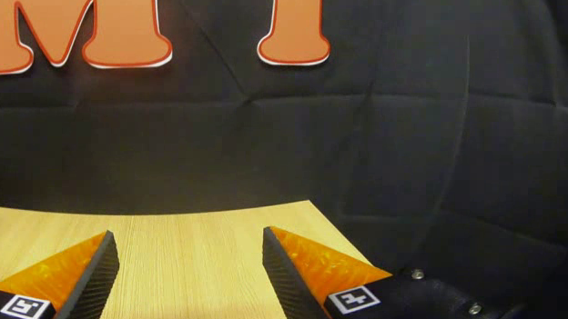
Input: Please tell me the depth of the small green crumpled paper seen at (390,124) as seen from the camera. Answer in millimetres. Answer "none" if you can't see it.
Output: none
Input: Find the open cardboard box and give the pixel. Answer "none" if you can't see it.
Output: none
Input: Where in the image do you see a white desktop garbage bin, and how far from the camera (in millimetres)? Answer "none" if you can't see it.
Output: none
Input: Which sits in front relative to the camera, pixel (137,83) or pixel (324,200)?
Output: Pixel (137,83).
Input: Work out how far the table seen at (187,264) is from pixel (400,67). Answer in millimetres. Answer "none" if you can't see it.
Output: About 709 millimeters.
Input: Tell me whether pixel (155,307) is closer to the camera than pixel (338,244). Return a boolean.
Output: True
